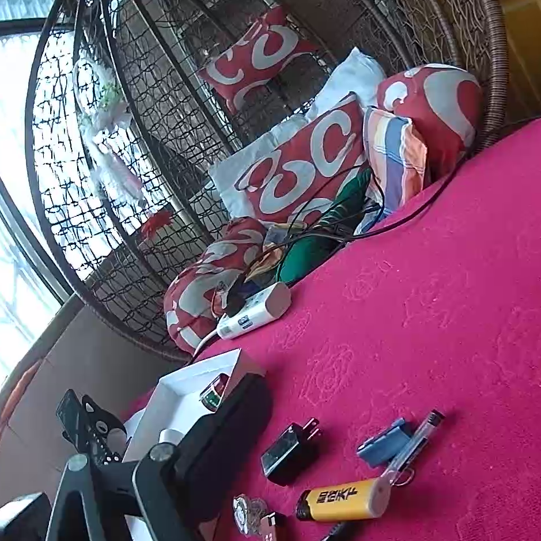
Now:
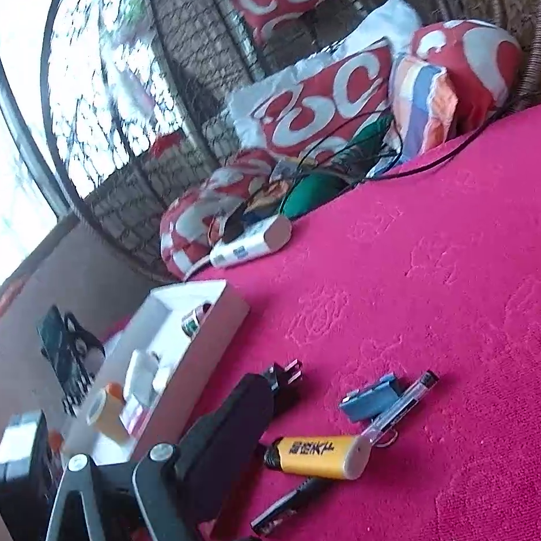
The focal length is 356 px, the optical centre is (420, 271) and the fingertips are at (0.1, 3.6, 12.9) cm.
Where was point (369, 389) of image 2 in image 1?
[382, 435]
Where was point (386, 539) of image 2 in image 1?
out of view
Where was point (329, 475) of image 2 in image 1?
[355, 516]
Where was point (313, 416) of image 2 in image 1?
[335, 467]
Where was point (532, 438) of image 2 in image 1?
[536, 456]
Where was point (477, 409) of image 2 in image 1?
[483, 438]
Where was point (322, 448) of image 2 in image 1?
[346, 494]
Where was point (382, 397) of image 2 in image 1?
[395, 441]
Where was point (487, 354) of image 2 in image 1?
[485, 387]
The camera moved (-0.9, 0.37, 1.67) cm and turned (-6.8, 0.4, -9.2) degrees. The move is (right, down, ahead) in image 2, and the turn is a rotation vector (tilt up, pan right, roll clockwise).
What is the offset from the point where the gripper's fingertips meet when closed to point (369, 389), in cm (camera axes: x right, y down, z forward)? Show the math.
Same point in image 1: (382, 435)
Lens distortion: too large to triangulate
Depth ≈ 18.9 cm
Right of the camera ≈ -2.8 cm
Down from the camera ≈ 6.5 cm
Offset = (right, down, depth) − fingertips = (-2.8, 6.5, 18.9) − (0.1, 3.6, 12.9) = (-2.9, 2.9, 6.0) cm
Between the fingers? no
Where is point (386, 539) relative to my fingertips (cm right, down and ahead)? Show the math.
Same point in image 1: out of view, so can't triangulate
Depth ≈ 13.2 cm
Right of the camera ≈ -1.6 cm
Down from the camera ≈ 12.6 cm
Offset = (right, down, depth) − fingertips = (-1.6, 12.6, 13.2) − (0.1, 3.6, 12.9) = (-1.7, 9.0, 0.3) cm
Between the fingers? no
